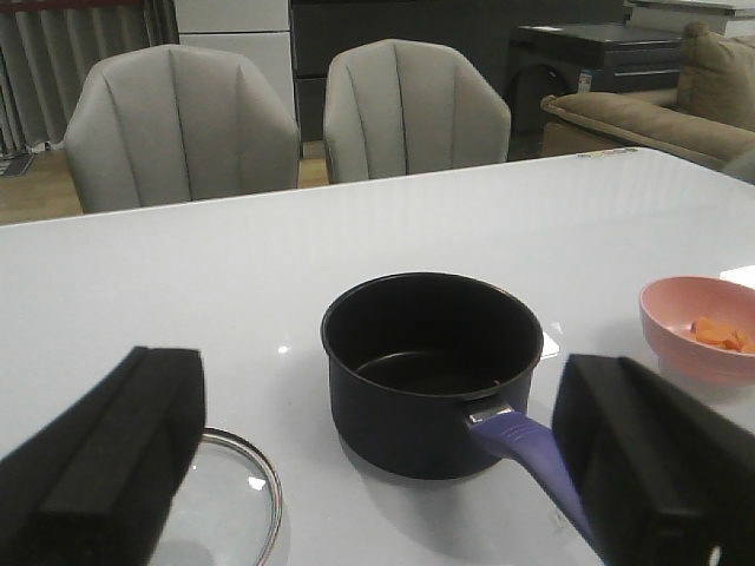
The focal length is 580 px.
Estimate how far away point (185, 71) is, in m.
1.324
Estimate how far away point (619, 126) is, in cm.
170.9
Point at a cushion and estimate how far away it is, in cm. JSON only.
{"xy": [733, 53], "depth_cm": 174.1}
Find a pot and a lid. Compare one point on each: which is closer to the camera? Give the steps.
Pot: at (433, 353), depth ≈ 54.3 cm
Lid: at (224, 519), depth ≈ 39.8 cm
Comparison: 39.8 < 54.3
Closer to the camera: lid
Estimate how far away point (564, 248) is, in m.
0.769
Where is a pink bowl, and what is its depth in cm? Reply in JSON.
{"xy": [673, 301], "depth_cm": 57.4}
